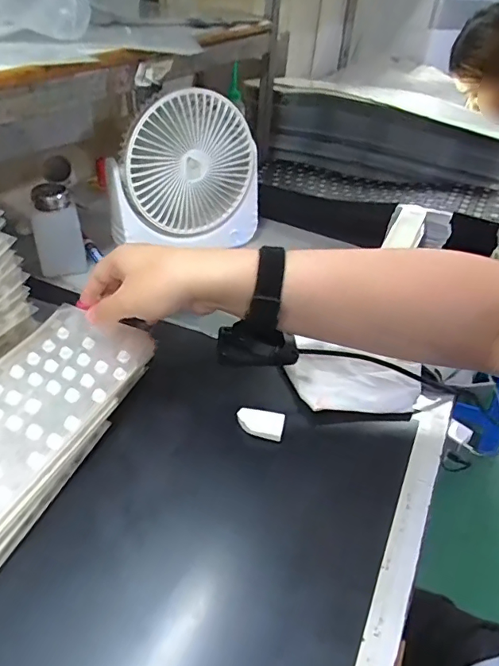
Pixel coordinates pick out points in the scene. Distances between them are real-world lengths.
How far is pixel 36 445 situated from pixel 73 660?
0.141m

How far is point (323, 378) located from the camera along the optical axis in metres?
0.455

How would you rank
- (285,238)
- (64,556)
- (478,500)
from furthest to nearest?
1. (478,500)
2. (285,238)
3. (64,556)

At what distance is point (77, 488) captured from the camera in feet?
1.183

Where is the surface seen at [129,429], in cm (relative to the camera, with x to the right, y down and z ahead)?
(-10.2, 8.2, 40.3)

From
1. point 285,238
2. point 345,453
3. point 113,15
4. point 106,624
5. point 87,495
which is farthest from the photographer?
point 285,238

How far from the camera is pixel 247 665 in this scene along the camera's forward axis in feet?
0.910

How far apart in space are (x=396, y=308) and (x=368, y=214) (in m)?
0.362

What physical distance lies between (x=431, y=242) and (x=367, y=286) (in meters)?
0.326

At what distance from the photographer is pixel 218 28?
0.563 m

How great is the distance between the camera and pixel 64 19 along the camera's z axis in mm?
404

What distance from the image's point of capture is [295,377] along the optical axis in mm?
462

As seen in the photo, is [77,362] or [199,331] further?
[199,331]

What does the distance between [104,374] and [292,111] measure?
0.657 metres

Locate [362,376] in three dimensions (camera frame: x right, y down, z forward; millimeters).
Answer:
(109, 42, 457)

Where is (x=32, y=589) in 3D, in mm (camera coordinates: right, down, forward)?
(-140, 165, 305)

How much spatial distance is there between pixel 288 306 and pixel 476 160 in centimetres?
54.5

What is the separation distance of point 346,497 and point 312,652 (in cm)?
11.4

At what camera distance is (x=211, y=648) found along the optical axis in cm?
28.2

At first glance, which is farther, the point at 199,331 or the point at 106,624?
the point at 199,331

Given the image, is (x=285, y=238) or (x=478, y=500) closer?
(x=285, y=238)

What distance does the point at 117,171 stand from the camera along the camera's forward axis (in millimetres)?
542

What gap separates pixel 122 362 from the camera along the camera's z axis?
42.5 centimetres
